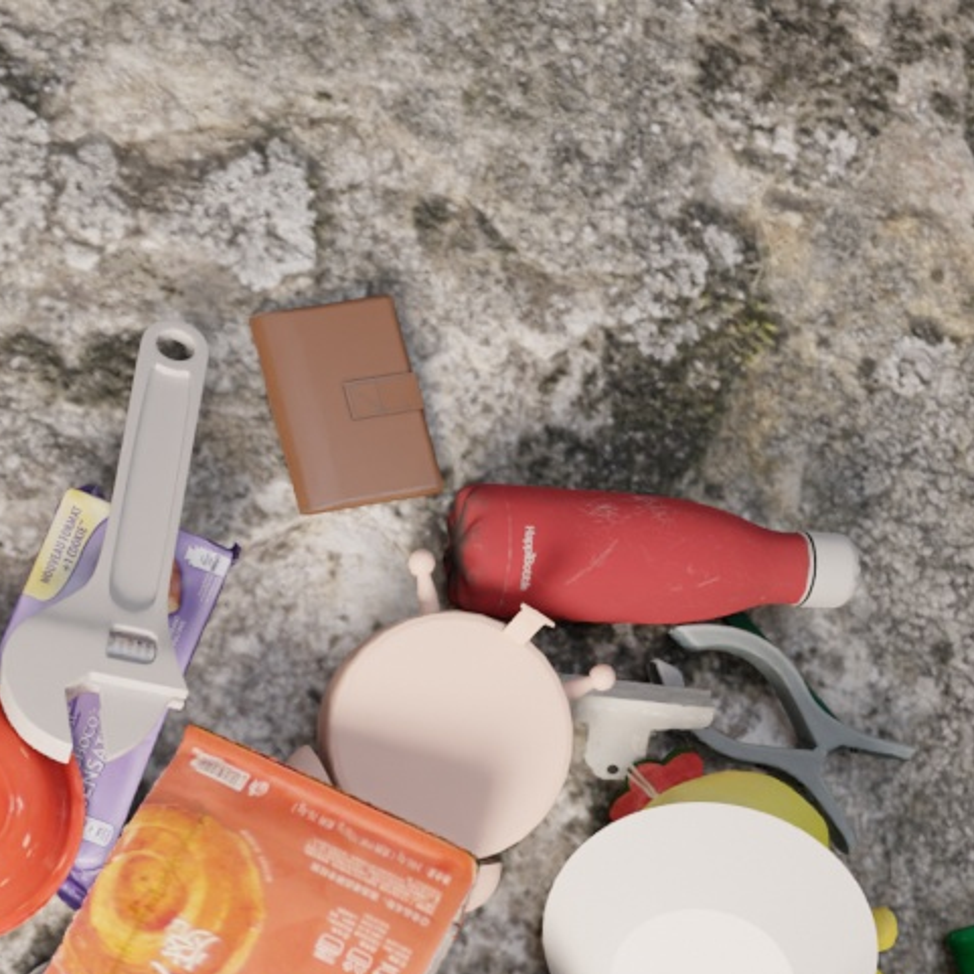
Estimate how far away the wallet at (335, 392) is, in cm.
104.9
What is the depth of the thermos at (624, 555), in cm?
104.8
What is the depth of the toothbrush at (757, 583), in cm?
109.9
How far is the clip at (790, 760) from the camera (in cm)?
107.8
